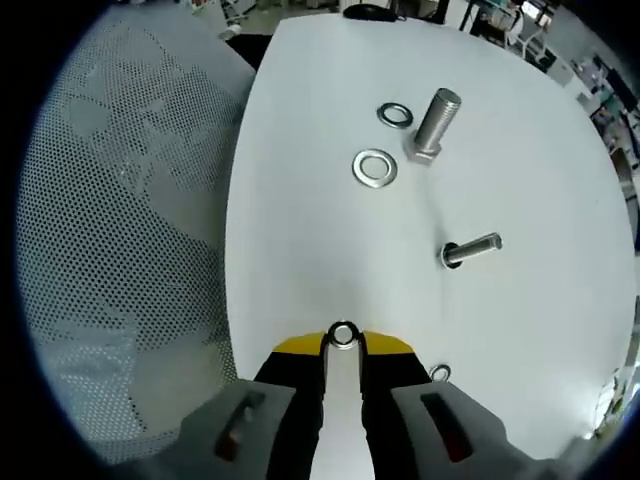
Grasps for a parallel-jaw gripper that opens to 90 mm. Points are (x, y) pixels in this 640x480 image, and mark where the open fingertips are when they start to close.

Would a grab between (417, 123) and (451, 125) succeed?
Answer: Yes

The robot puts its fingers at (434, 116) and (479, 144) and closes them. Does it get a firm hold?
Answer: No

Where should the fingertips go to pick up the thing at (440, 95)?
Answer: [[410, 112], [457, 140]]

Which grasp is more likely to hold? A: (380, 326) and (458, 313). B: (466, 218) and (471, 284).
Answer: B

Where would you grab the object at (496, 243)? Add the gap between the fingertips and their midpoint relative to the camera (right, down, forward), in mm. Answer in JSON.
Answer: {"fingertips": [[463, 225], [475, 273]], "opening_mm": 32, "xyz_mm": [85, 6, 114]}

